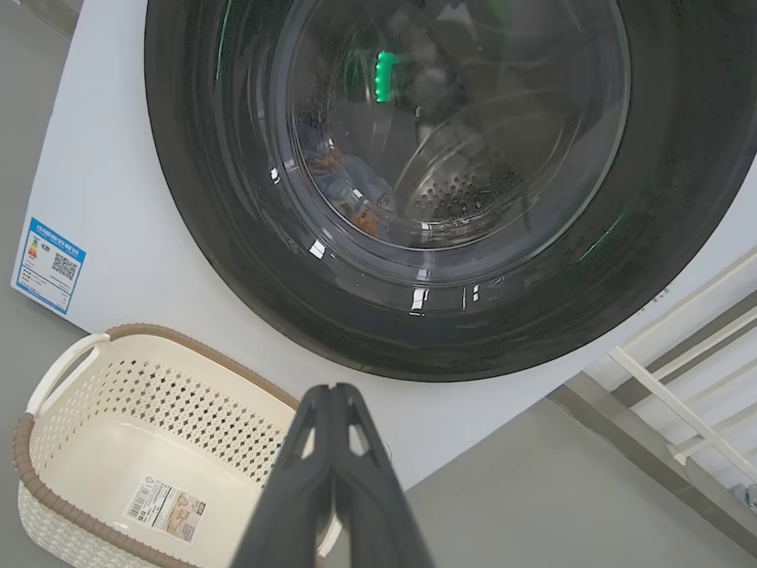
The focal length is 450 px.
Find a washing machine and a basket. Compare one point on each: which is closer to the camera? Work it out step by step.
Washing machine: pixel (404, 193), depth ~ 44.6 cm
Basket: pixel (149, 436), depth ~ 52.6 cm
Depths: 44.6 < 52.6
Closer to the camera: washing machine
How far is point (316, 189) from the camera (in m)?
0.438
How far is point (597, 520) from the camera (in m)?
1.079
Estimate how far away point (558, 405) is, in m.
1.456
